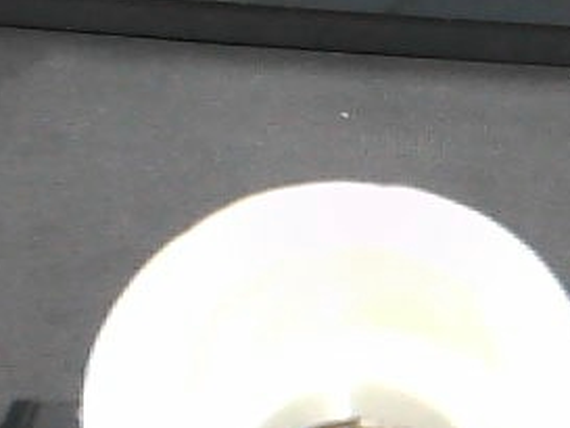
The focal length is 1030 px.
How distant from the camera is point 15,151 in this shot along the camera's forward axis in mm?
767

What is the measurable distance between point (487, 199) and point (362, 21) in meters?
0.25

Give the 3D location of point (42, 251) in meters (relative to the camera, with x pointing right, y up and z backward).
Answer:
(-0.153, -0.024, -0.668)

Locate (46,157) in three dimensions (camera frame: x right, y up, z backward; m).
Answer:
(-0.172, 0.041, -0.762)

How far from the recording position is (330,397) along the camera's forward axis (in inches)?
4.20

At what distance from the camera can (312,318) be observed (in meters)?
0.11

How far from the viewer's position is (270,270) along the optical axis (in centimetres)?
10.9

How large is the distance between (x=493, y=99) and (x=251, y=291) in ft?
2.50

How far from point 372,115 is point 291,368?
0.72 m

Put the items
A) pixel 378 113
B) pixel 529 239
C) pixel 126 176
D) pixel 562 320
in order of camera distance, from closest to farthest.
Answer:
pixel 562 320
pixel 529 239
pixel 126 176
pixel 378 113

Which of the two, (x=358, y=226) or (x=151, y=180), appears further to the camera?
(x=151, y=180)

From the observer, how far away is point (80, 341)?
1.957 feet

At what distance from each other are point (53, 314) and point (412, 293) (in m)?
0.53

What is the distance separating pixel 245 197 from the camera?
72.1 centimetres

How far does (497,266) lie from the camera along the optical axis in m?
0.10

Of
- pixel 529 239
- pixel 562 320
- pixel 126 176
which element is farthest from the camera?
pixel 126 176

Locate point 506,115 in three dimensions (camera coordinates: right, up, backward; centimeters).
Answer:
(17.7, 7.9, -81.7)

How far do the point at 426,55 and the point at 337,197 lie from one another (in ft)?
2.67

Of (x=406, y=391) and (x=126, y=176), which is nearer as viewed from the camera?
(x=406, y=391)

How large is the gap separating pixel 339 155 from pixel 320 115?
6.2 cm

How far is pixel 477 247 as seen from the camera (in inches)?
4.20

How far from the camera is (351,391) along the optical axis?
0.350 ft

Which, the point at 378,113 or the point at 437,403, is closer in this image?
the point at 437,403
